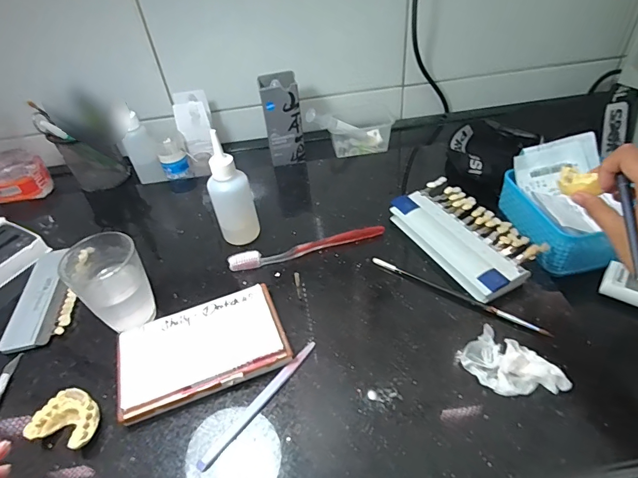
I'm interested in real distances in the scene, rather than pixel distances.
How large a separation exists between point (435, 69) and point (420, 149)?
146 millimetres

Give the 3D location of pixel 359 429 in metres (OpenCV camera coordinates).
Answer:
(0.033, 0.157, 0.335)

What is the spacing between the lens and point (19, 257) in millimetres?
504

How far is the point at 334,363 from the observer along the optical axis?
38.1 cm

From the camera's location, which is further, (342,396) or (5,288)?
(5,288)

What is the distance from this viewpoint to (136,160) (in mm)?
616

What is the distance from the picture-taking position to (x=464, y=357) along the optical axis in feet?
1.206

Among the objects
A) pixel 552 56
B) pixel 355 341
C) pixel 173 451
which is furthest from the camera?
pixel 552 56

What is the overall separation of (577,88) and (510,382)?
64.2 centimetres

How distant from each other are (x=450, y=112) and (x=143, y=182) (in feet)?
1.799

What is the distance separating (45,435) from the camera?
1.132ft

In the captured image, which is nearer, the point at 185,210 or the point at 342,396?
the point at 342,396

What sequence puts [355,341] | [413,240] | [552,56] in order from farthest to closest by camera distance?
[552,56] → [413,240] → [355,341]

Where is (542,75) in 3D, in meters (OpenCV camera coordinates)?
(0.404, -0.295, 0.737)

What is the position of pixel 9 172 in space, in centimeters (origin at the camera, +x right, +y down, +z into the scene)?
(-47.8, -10.3, 63.0)

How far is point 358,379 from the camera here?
367mm

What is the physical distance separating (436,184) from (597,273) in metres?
0.206

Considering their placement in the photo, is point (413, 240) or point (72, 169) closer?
point (413, 240)

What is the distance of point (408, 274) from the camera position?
453mm

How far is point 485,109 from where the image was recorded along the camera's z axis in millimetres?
754

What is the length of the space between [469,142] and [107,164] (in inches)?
22.08

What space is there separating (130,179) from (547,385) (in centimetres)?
65.8

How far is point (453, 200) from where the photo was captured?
0.505m
